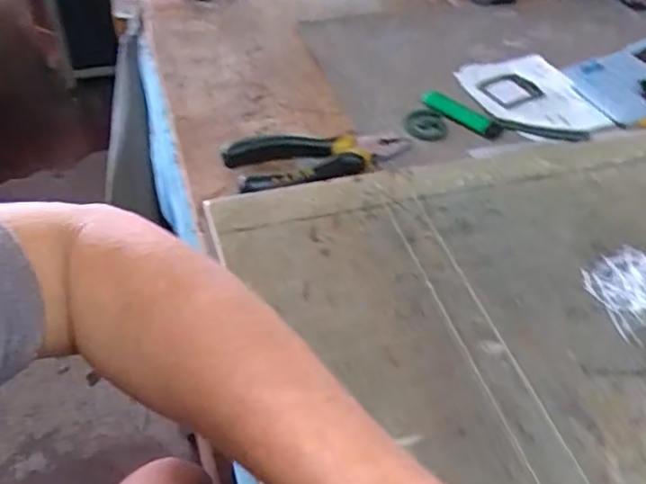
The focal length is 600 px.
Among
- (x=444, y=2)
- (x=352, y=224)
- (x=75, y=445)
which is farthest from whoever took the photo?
(x=75, y=445)

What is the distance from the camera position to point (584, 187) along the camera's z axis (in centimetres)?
46.4

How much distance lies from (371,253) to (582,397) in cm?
15.2

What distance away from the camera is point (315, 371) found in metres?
0.255

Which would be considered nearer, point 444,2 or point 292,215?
point 292,215

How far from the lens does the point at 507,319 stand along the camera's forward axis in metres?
0.371

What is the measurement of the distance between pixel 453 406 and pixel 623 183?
25.8 cm

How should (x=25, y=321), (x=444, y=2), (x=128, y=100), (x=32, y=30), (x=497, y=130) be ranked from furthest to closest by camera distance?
(x=32, y=30) > (x=444, y=2) > (x=128, y=100) > (x=497, y=130) > (x=25, y=321)

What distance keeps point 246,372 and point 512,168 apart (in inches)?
12.40

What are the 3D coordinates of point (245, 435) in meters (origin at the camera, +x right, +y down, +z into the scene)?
(-0.031, 0.077, 0.237)

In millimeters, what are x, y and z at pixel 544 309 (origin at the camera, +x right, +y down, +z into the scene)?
(141, 43, 379)

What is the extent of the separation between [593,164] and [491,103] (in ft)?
0.435

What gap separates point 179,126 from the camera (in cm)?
54.0

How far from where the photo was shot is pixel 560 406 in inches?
12.84

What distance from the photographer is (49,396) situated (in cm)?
118.6

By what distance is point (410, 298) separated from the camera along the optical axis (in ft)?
1.218

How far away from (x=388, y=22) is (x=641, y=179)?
0.331 meters

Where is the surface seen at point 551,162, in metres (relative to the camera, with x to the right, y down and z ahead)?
(0.186, -0.065, 0.485)

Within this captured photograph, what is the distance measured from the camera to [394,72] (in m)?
0.607

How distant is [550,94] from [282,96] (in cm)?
26.4

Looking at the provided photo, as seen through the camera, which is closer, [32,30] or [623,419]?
[623,419]

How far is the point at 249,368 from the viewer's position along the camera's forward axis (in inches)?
9.71
